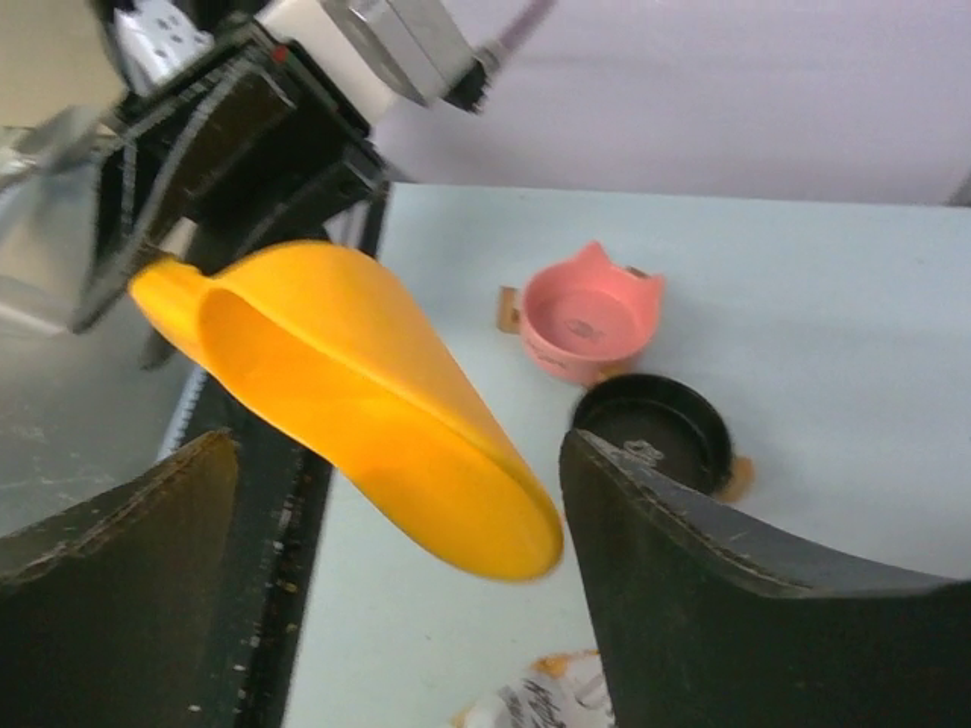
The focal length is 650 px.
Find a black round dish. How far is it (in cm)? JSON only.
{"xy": [637, 410], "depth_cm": 57.0}
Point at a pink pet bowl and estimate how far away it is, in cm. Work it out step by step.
Position in the image: (589, 299)
Edge pixels: (528, 283), (645, 346)
Size in pixels = sqrt((645 - 528)^2 + (346 - 283)^2) = 133 px
Actual size ≈ 12.5 cm
Depth = focal length * actual size / size in pixels = 650 * 12.5 / 133 = 61.1 cm
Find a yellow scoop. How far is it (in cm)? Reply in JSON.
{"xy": [302, 326], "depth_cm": 13.1}
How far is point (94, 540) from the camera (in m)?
0.084
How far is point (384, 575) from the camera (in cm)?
51.8
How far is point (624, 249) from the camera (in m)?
0.731
